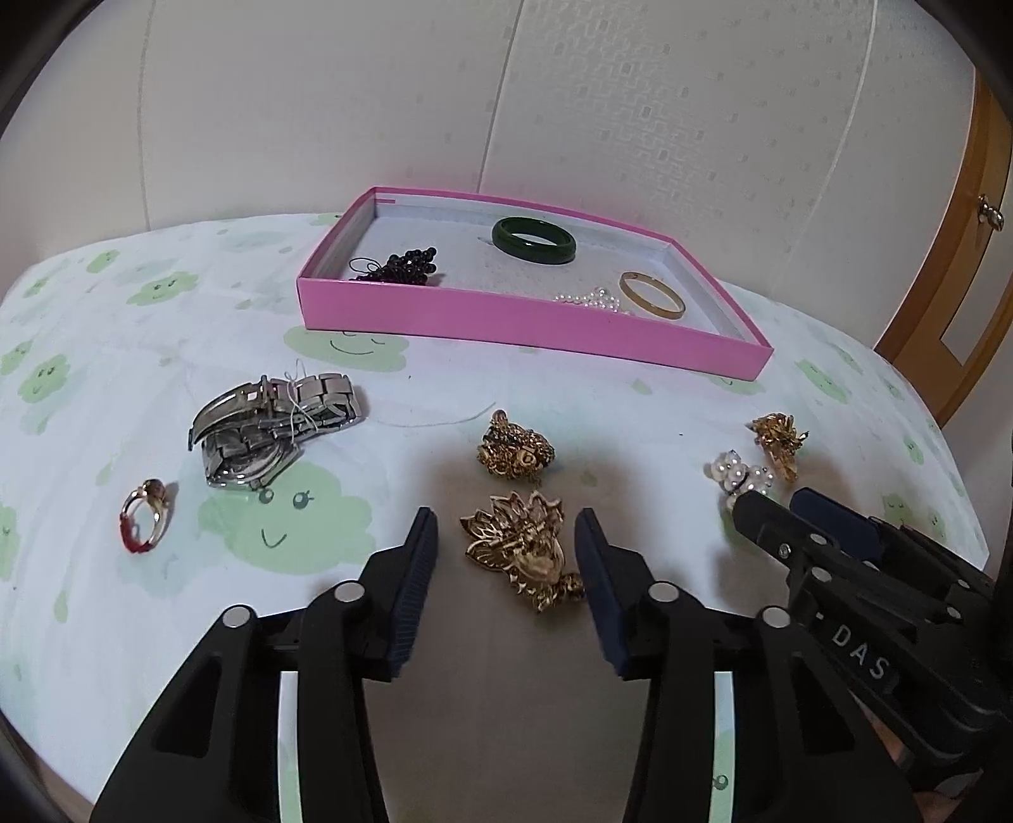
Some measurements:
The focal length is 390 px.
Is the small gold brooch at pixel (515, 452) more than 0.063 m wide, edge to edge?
no
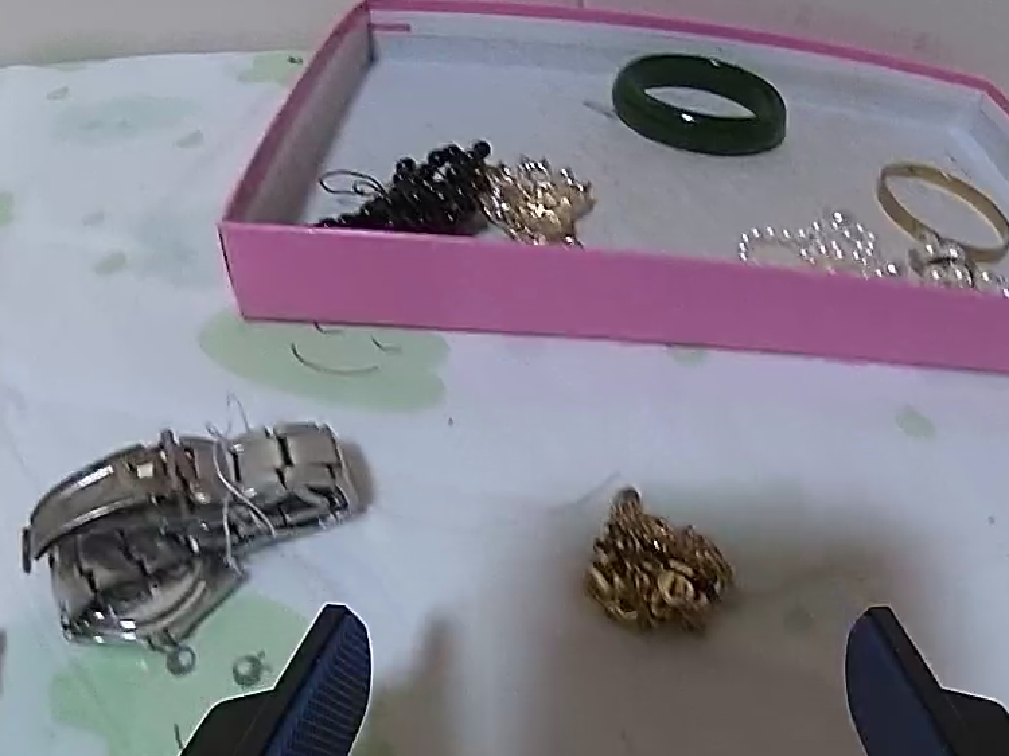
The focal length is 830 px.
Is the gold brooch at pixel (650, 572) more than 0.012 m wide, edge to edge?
yes
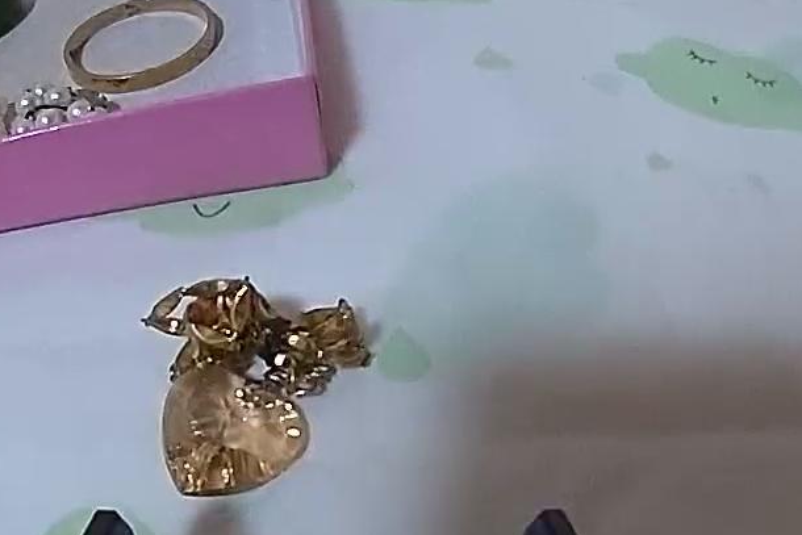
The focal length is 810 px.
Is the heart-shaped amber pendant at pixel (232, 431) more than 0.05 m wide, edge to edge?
no
